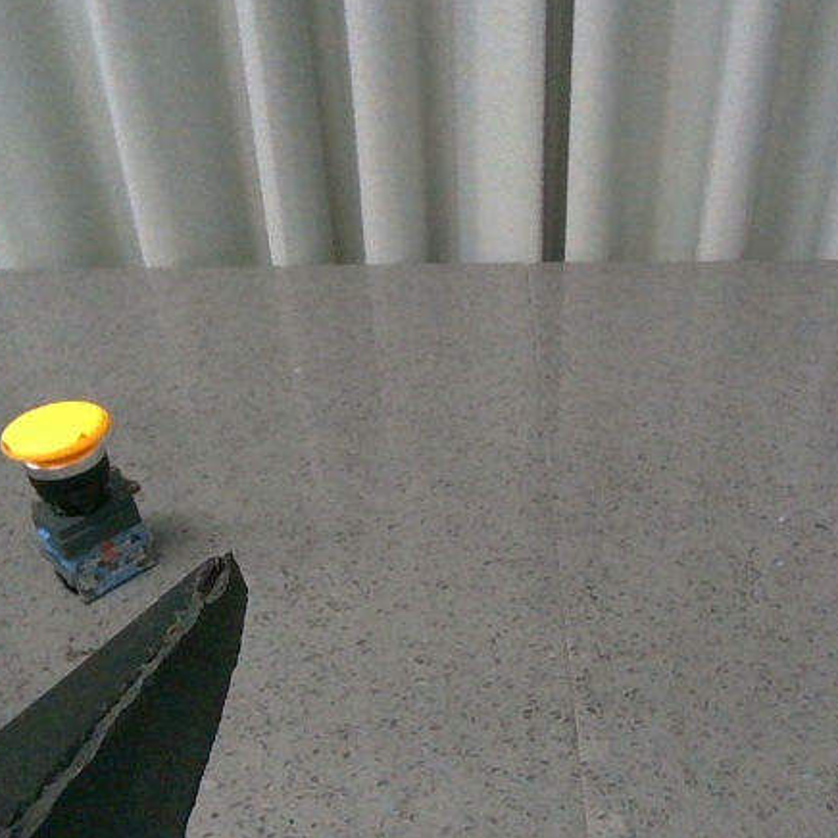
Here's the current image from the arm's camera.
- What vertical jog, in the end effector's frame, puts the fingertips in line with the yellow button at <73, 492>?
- Down 106 millimeters.
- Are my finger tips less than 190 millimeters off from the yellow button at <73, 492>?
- No.
